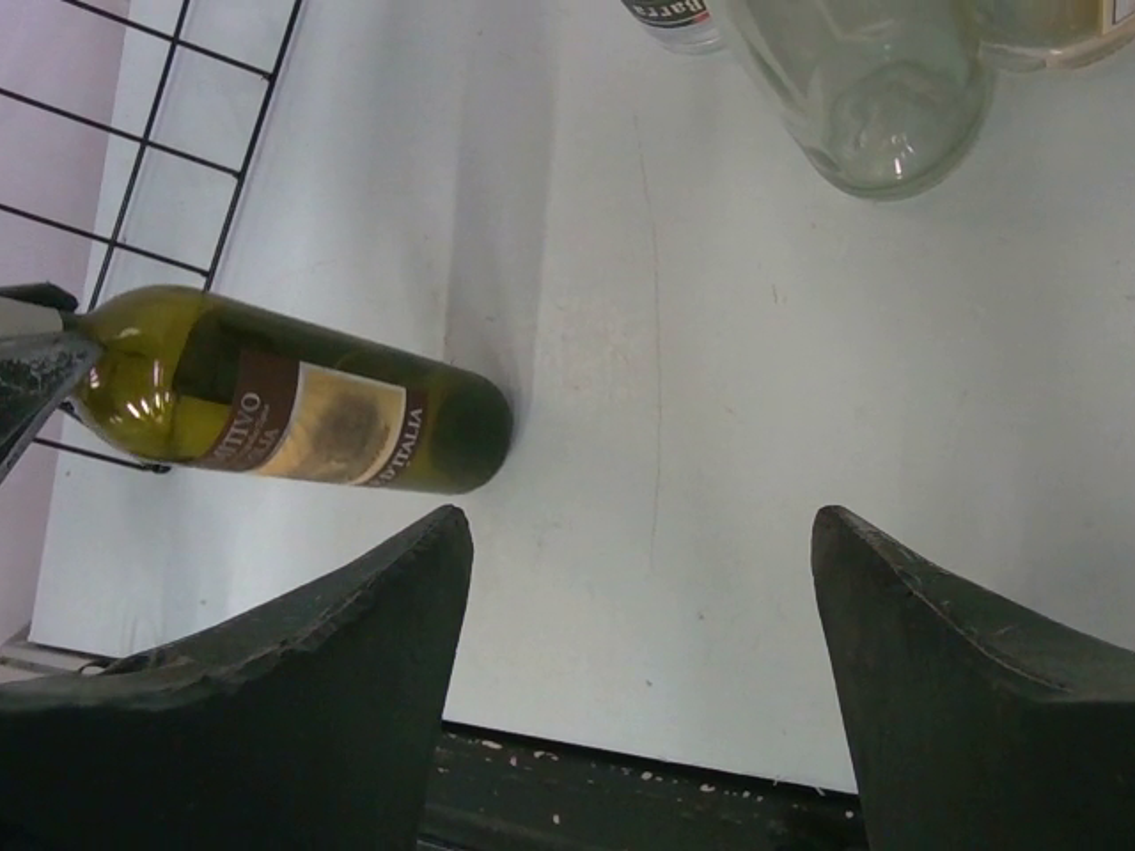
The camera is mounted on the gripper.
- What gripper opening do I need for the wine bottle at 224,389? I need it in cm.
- 6.8 centimetres
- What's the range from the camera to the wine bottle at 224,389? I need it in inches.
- 11.6 inches
